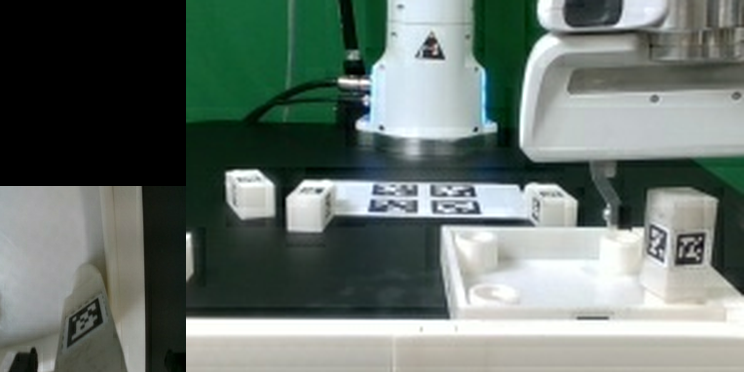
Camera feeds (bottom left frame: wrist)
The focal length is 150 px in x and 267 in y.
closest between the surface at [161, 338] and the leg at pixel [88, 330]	leg at pixel [88, 330]
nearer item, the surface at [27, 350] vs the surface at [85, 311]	surface at [85, 311]
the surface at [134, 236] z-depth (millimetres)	117
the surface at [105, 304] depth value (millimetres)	92
